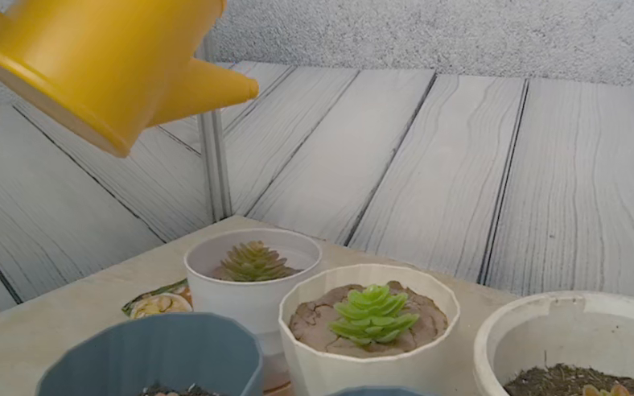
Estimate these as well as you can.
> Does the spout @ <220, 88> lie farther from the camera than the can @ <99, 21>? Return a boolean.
true
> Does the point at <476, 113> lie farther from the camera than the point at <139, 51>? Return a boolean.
true
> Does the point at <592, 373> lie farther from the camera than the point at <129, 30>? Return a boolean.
true
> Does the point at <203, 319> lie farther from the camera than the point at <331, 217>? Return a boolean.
false
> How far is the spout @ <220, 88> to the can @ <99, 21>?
roughly 3.6 inches
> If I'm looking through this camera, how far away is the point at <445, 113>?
roughly 27.4 inches
